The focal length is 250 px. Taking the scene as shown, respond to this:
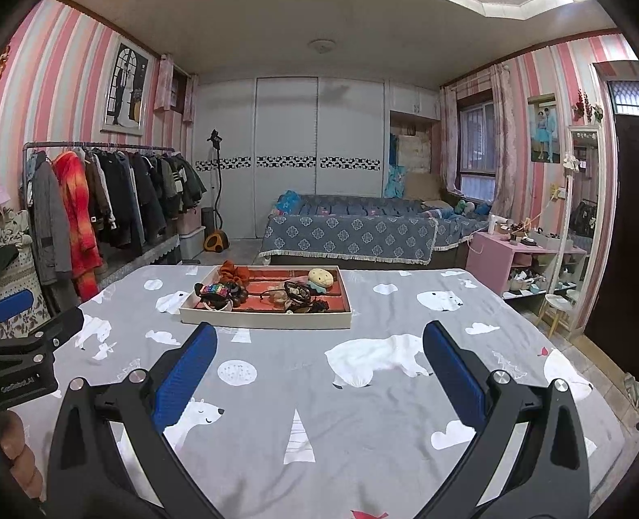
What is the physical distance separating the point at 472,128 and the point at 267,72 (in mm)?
3202

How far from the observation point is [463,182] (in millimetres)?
3280

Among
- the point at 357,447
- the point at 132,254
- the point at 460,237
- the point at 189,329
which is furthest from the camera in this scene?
the point at 460,237

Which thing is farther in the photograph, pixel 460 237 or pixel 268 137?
pixel 268 137

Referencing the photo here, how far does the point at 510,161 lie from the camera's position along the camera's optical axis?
1892mm

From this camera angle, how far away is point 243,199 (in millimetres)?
3661

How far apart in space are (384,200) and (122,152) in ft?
10.784

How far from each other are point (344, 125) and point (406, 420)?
3.844 metres

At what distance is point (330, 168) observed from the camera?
3.604 metres

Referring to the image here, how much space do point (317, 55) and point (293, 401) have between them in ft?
12.352

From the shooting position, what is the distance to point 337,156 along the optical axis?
139.77 inches

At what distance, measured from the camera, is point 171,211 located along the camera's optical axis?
215.7cm

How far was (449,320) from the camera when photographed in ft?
1.497

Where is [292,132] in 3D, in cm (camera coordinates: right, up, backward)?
(-40.0, 188.1, -339.1)

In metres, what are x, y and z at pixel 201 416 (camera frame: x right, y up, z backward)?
(-0.147, -0.198, -0.244)

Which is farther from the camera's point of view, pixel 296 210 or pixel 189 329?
pixel 296 210

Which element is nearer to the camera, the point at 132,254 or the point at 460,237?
the point at 132,254

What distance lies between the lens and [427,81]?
117.08 inches

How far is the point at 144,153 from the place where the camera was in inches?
71.93

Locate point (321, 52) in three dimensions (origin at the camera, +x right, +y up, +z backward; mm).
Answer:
(31, 2654, -2415)

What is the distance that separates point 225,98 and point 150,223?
257.6cm

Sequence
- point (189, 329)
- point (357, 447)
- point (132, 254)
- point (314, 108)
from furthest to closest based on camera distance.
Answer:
point (314, 108)
point (132, 254)
point (189, 329)
point (357, 447)

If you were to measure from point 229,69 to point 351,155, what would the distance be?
238.3 cm
